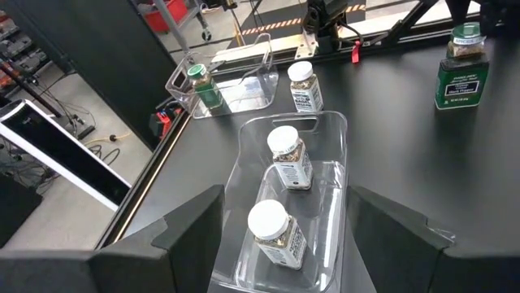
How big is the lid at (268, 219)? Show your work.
Actual size ≈ 4.4 cm
Edge pixels: (254, 234), (282, 206)
Size in pixels = sqrt((282 - 254)^2 + (234 - 206)^2) = 40 px
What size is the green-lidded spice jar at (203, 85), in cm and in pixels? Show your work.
Actual size ≈ 11.4 cm
Edge pixels: (192, 66), (217, 107)
Size in pixels = sqrt((217 - 192)^2 + (107 - 66)^2) = 48 px
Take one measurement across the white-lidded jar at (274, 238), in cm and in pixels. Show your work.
Actual size ≈ 5.5 cm
Edge pixels: (262, 250), (296, 220)
Size in pixels = sqrt((296 - 262)^2 + (250 - 220)^2) = 45 px
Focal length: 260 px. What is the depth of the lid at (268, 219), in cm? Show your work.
Depth = focal length * actual size / size in pixels = 260 * 4.4 / 40 = 28.6 cm
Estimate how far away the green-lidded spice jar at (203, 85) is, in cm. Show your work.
Depth = focal length * actual size / size in pixels = 260 * 11.4 / 48 = 61.8 cm
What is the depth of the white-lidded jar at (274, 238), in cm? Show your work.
Depth = focal length * actual size / size in pixels = 260 * 5.5 / 45 = 31.8 cm
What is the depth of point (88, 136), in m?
2.732
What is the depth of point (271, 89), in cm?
62.9
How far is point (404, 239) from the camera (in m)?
0.069
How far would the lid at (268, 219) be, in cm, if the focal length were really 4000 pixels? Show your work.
Depth = focal length * actual size / size in pixels = 4000 * 4.4 / 40 = 440.0 cm
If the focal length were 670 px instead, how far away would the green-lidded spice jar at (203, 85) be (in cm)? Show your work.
Depth = focal length * actual size / size in pixels = 670 * 11.4 / 48 = 159.1 cm
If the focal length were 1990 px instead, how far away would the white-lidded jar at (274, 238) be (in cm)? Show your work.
Depth = focal length * actual size / size in pixels = 1990 * 5.5 / 45 = 243.2 cm
